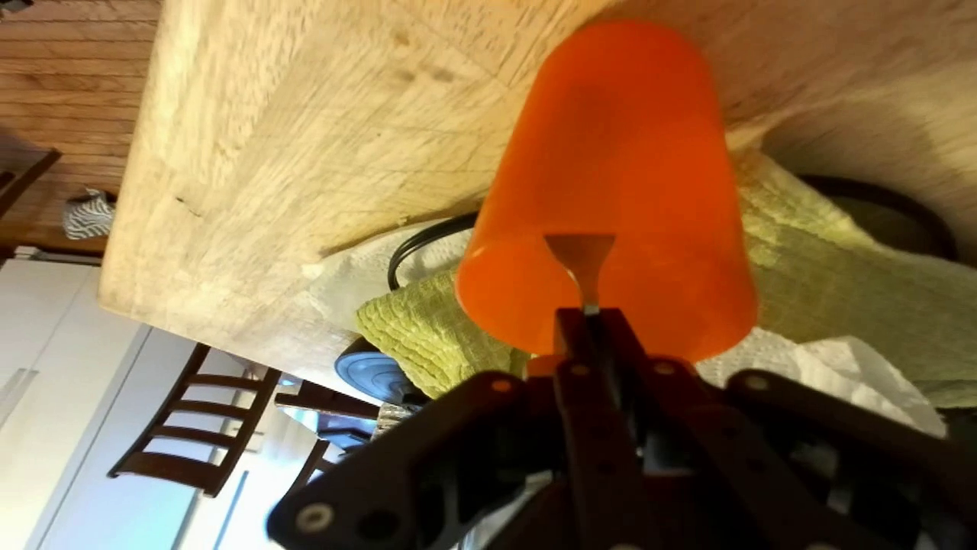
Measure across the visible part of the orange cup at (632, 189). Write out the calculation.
Physical span ≈ 6.5 cm
Edges: (494, 182), (736, 195)
Span in pixels = √((736 − 494)² + (195 − 182)²) = 242 px
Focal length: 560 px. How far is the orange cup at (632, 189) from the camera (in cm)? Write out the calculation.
Depth = focal length × physical span ÷ span in pixels = 560 × 6.5 ÷ 242 = 15.0 cm
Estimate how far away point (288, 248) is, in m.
0.334
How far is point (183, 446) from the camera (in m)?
1.769
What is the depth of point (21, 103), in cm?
176.5
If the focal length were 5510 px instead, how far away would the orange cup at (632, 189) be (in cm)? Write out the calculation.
Depth = focal length × physical span ÷ span in pixels = 5510 × 6.5 ÷ 242 = 148.0 cm
